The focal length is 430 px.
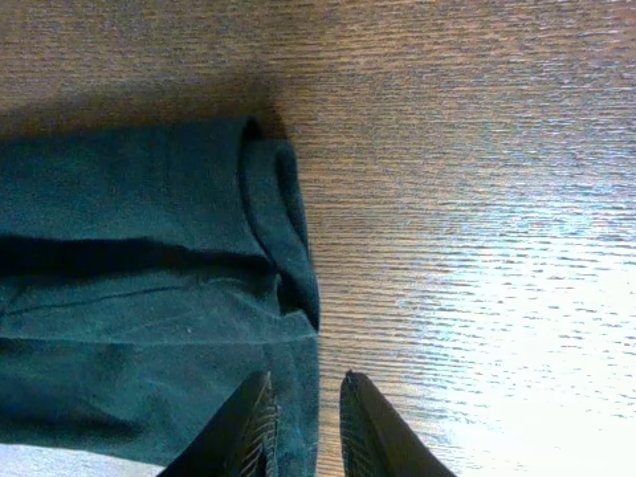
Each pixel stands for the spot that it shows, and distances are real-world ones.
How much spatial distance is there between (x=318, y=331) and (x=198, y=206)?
0.200ft

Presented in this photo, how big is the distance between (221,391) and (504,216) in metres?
0.119

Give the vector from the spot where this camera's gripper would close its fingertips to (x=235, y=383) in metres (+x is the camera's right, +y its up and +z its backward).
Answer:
(-0.029, -0.021, -0.068)

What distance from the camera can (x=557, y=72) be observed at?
0.350ft

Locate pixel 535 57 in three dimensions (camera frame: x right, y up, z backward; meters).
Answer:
(0.053, 0.044, -0.106)

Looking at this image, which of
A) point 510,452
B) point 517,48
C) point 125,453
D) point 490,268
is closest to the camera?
point 517,48

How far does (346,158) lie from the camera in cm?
12.5

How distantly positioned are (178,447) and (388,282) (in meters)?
0.121

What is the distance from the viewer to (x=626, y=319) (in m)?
0.131

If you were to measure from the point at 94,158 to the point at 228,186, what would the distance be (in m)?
0.047

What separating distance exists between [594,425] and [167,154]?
6.59 inches

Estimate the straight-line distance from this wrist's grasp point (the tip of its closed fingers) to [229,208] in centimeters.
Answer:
5.8

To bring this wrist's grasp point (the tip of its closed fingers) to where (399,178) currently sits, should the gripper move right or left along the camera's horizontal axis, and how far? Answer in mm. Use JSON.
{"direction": "right", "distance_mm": 26}

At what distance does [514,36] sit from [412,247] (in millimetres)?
62

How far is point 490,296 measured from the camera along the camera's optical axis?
13.5 cm

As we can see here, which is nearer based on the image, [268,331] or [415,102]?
[415,102]

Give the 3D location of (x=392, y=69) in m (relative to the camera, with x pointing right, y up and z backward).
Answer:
(0.020, 0.044, -0.113)

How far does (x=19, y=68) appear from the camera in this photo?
0.429 ft

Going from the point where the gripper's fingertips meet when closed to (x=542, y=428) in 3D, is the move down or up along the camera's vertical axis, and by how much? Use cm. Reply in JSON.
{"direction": "down", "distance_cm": 3.3}

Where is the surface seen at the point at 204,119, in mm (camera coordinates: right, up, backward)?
(-34, 35, -127)

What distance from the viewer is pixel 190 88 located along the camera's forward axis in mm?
124

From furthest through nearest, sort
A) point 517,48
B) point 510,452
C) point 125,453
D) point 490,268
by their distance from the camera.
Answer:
point 125,453 → point 510,452 → point 490,268 → point 517,48

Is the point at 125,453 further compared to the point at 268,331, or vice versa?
the point at 125,453

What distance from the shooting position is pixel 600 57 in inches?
4.09

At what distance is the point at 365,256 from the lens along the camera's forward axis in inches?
5.40

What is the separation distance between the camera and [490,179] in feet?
0.395

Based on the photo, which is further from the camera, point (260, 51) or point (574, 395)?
point (574, 395)
